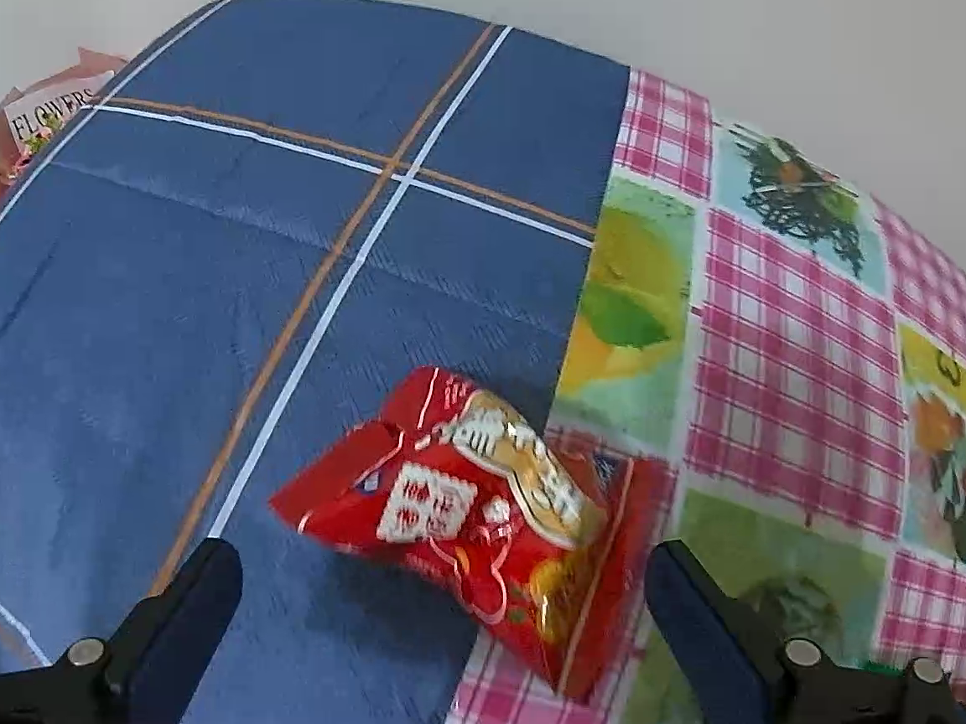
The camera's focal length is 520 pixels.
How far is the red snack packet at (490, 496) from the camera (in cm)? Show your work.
Actual size ~ 4.3 cm
Edge pixels: (438, 582), (533, 429)
Apparent size = sqrt((533 - 438)**2 + (582 - 429)**2) = 180 px
Depth = focal length * actual size / apparent size = 520 * 4.3 / 180 = 12.4 cm
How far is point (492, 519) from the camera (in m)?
0.114
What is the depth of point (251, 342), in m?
0.170
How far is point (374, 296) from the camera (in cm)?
17.9
